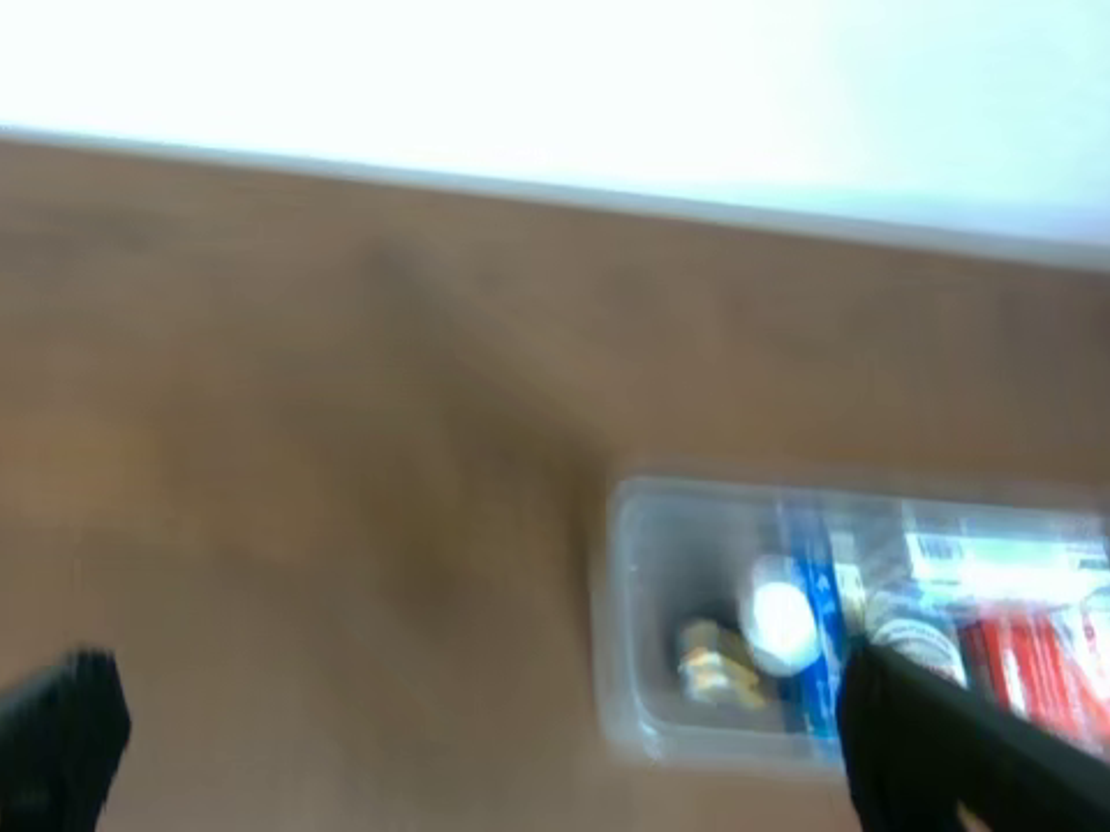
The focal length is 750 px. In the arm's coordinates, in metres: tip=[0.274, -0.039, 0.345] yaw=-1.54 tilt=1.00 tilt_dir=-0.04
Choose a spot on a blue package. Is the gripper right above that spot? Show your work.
Blue package: at (810, 692)
Spot straight below the gripper: (389, 822)
Offset right in the image: about 0.234 m
Offset up in the image: about 0.067 m
Image right, in the arm's axes = (cos(yaw), sin(yaw)) = (cos(-1.54), sin(-1.54)) = (0.031, -1.000)
Image up, in the arm's axes = (-sin(yaw), cos(yaw)) = (1.000, 0.031)
Move = offset right * image right + offset up * image up = 0.234 * (0.031, -1.000) + 0.067 * (1.000, 0.031) = (0.074, -0.232) m
Target = tip + move = (0.274, -0.039) + (0.074, -0.232) = (0.348, -0.271) m
Distance to move = sqrt(0.074^2 + (-0.232)^2) = 0.244 m
Lined up (within 0.02 m)? 0.244 >= 0.02, so no
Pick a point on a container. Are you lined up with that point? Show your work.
Container: at (697, 530)
Spot straight below the gripper: (389, 822)
Offset right in the image: about 0.179 m
Offset up in the image: about 0.161 m
Image right, in the arm's axes = (cos(yaw), sin(yaw)) = (cos(-1.54), sin(-1.54)) = (0.031, -1.000)
Image up, in the arm's axes = (-sin(yaw), cos(yaw)) = (1.000, 0.031)
Move = offset right * image right + offset up * image up = 0.179 * (0.031, -1.000) + 0.161 * (1.000, 0.031) = (0.167, -0.174) m
Target = tip + move = (0.274, -0.039) + (0.167, -0.174) = (0.441, -0.213) m
Distance to move = sqrt(0.167^2 + (-0.174)^2) = 0.241 m
Lined up (within 0.02 m)? 0.241 >= 0.02, so no
